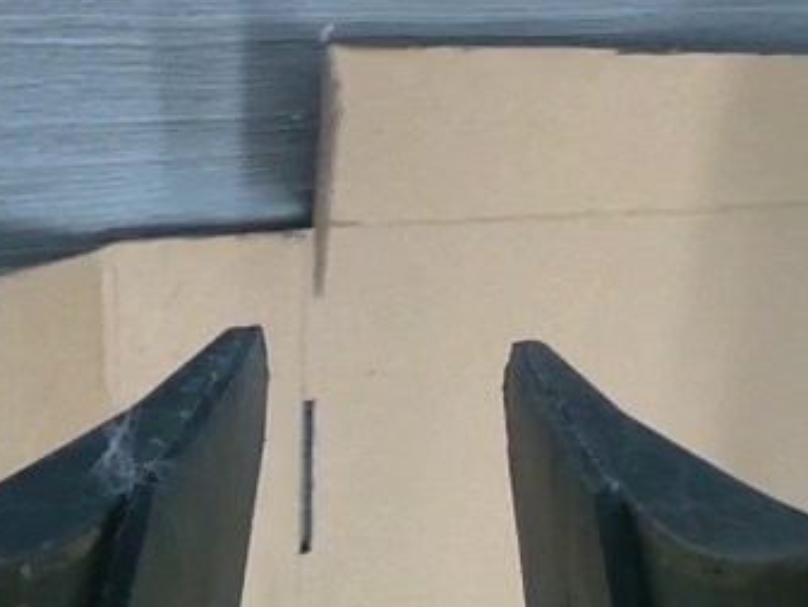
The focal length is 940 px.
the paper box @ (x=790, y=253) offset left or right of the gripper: 168 mm right
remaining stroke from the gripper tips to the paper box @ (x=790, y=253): 159 mm
